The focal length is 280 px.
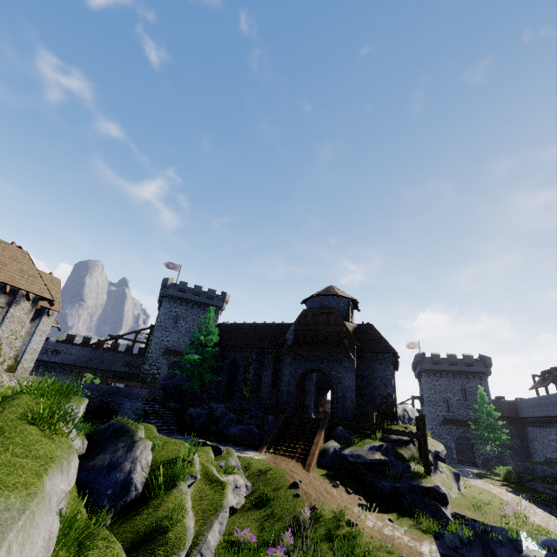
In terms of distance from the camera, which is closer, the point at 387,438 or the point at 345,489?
the point at 345,489

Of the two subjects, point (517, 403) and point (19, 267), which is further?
point (517, 403)

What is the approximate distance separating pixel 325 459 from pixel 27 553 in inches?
612

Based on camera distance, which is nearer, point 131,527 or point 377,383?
point 131,527

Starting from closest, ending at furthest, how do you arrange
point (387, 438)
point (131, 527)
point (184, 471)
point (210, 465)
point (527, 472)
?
point (131, 527) < point (184, 471) < point (210, 465) < point (387, 438) < point (527, 472)

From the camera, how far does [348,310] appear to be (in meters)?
29.1

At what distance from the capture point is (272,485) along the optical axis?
41.4 feet

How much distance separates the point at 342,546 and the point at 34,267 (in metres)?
25.7

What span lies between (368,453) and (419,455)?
5.91 meters

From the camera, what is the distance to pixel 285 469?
1400 centimetres

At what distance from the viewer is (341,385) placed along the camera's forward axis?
22.2 meters

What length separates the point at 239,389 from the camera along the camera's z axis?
1105 inches

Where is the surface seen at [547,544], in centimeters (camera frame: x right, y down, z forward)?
(4691, 4630, 4850)

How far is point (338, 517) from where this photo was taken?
37.2ft

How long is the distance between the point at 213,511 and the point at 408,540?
29.7ft

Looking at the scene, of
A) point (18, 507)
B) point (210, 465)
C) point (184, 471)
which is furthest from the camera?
point (210, 465)

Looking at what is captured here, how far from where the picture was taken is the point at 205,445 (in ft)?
43.5

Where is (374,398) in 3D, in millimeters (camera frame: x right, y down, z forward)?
(8185, 10185, 23703)

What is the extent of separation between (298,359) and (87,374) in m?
17.9

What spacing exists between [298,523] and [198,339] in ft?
64.4

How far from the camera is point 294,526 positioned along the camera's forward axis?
10.4 meters

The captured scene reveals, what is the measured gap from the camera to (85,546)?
16.8ft

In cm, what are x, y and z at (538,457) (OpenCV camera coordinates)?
(3836, 2641, 4112)
